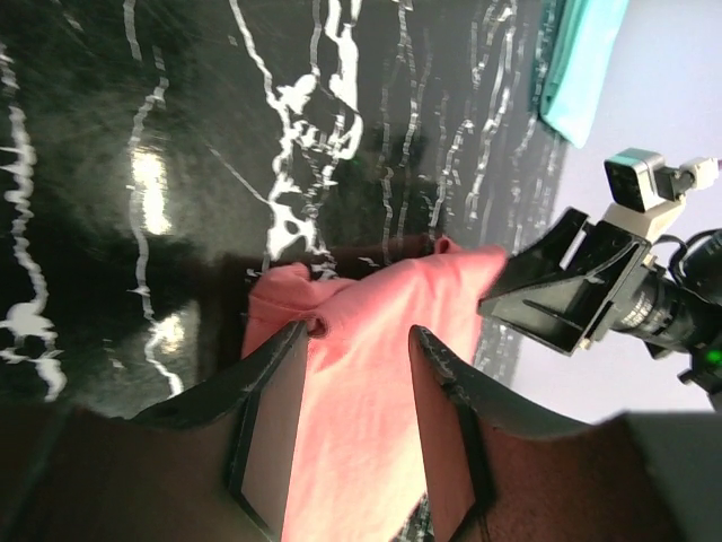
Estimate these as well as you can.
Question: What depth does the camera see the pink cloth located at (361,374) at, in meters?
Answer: About 0.197 meters.

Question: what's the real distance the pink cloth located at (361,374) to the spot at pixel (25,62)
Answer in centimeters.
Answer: I'd say 15.5 centimeters.

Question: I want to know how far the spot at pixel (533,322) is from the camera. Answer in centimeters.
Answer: Around 33.4 centimeters.

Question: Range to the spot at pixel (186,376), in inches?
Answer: Estimated at 5.9 inches.

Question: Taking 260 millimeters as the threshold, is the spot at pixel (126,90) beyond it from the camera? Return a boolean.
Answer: false

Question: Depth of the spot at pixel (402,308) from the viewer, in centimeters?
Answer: The spot at pixel (402,308) sits about 21.9 centimeters away.

